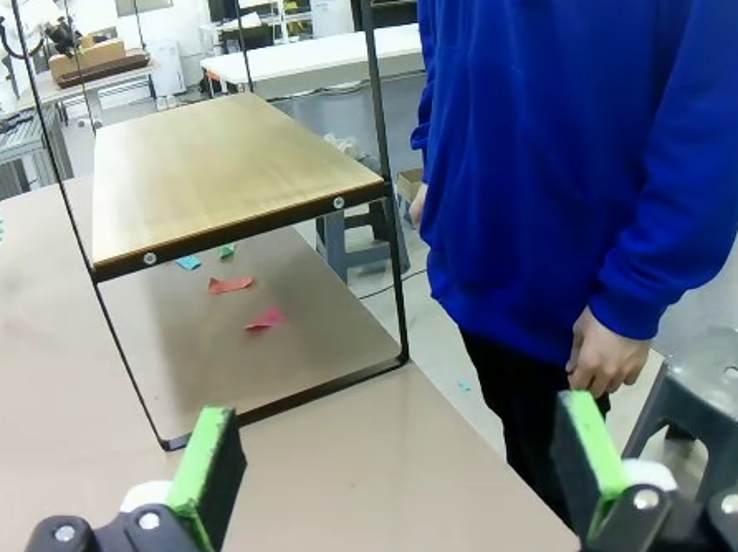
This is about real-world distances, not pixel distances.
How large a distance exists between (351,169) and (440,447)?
8.20 inches

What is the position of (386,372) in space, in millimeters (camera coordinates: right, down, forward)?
(14, 79, 479)

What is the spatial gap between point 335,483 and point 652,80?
382 mm

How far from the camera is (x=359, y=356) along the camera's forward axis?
0.505 metres

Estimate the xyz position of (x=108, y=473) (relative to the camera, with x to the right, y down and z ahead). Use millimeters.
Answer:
(-196, 151, 403)

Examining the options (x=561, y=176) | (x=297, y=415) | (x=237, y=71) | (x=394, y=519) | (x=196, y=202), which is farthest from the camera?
(x=237, y=71)

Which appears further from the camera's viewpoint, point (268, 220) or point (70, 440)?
point (70, 440)

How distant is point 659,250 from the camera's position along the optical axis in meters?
0.421

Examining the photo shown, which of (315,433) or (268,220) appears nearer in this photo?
(268,220)

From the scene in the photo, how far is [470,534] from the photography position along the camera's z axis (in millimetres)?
336

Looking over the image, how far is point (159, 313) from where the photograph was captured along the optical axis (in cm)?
59.6

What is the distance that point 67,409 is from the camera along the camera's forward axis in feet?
1.539

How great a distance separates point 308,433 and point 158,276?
12.97 inches

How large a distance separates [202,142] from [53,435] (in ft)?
0.982

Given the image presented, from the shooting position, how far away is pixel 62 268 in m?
0.709

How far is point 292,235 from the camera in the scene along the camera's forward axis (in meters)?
0.721

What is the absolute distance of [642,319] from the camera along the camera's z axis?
0.453 metres

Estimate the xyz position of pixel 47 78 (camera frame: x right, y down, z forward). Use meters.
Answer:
(-1.470, -0.879, 2.322)

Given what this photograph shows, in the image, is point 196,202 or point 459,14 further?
point 459,14

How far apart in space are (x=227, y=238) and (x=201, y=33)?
6488mm

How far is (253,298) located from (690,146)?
0.433 meters

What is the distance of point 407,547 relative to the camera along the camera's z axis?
0.333m

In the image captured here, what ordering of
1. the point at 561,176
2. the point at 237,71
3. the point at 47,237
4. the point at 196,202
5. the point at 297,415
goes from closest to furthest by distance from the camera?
the point at 196,202 → the point at 297,415 → the point at 561,176 → the point at 47,237 → the point at 237,71
